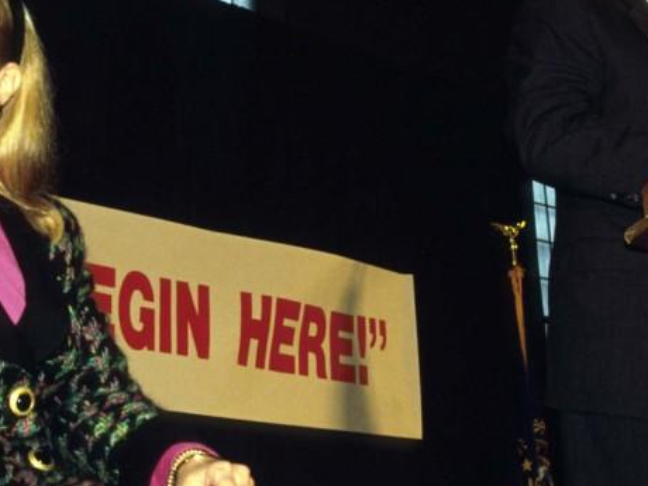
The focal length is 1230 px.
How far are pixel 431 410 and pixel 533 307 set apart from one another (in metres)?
0.60

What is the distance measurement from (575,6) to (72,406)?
3.10 feet

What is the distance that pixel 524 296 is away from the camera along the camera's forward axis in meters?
3.78

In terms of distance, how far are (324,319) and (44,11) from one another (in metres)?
1.02

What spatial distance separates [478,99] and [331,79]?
0.58 meters

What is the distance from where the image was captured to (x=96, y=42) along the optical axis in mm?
3026

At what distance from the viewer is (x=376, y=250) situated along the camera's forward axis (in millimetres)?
3452

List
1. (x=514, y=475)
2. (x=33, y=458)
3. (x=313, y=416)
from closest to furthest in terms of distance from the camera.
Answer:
(x=33, y=458), (x=313, y=416), (x=514, y=475)

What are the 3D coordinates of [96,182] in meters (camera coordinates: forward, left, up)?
(2.94, 0.54, 0.15)

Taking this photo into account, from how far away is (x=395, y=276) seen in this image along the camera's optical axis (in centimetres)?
332

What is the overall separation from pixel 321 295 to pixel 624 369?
1.54 metres

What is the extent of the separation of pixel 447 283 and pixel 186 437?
7.28 feet

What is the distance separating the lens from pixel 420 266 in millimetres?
3520

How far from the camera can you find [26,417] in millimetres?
1323

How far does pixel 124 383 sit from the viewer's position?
1.46m

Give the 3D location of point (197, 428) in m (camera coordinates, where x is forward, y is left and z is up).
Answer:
(2.79, 0.28, -0.41)

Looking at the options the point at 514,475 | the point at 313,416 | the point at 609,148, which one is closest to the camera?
the point at 609,148

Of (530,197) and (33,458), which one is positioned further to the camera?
(530,197)

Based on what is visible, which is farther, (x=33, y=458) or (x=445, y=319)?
(x=445, y=319)

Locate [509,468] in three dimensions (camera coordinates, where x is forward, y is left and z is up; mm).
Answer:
(3496, -519, -629)

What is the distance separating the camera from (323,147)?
3.40 metres

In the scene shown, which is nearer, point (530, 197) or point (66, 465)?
point (66, 465)

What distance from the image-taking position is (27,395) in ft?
4.34
